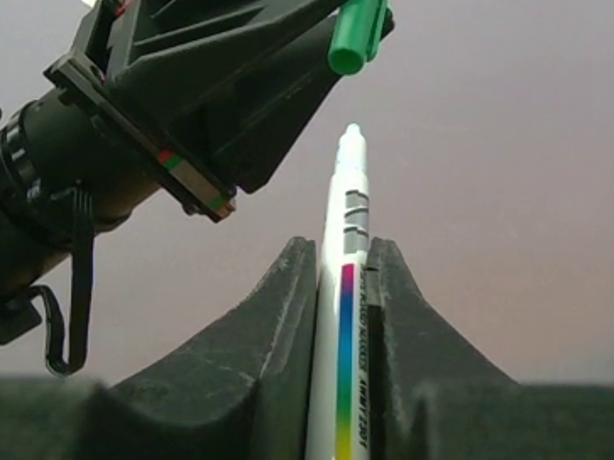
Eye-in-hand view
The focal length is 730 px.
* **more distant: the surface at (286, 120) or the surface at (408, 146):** The surface at (408, 146).
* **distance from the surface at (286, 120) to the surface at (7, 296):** 15 centimeters.
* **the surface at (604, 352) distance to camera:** 92 centimeters.
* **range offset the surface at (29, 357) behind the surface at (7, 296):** 36 centimeters.
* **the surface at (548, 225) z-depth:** 83 centimeters.
